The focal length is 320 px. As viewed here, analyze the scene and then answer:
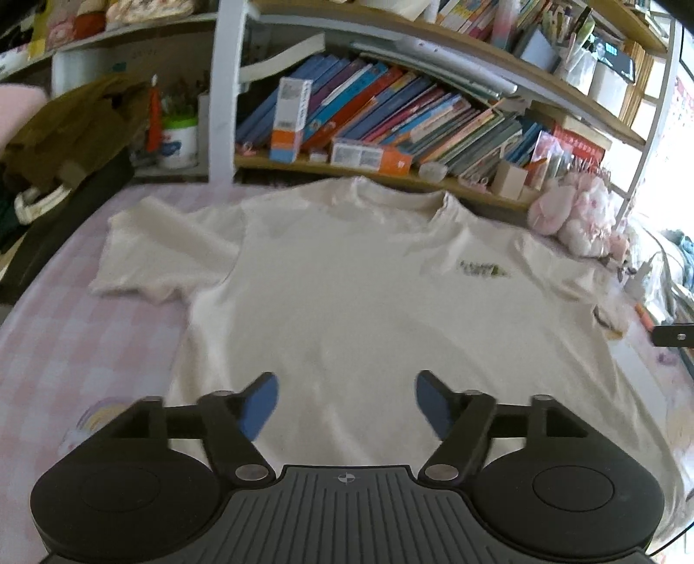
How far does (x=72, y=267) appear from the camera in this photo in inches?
11.12

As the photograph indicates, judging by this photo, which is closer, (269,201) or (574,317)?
(574,317)

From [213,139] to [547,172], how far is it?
67.9 centimetres

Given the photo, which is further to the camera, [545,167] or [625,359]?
[545,167]

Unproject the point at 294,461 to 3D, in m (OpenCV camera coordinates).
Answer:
(-0.035, 0.105, 0.192)

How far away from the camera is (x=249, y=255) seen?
35.4 cm

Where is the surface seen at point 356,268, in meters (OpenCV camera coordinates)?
(0.010, -0.036, 0.368)

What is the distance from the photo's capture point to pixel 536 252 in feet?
1.61

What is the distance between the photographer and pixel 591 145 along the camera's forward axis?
57.0 cm

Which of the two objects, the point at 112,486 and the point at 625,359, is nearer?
the point at 112,486

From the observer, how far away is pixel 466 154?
1.936 feet

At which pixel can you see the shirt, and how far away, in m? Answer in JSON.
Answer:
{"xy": [347, 295], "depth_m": 0.330}

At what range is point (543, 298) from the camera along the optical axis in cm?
40.1

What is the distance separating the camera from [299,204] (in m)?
0.47

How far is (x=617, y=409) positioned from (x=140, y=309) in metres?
0.51

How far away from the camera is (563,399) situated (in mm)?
265

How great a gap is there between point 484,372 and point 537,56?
0.55m

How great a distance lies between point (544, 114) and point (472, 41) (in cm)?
34.3
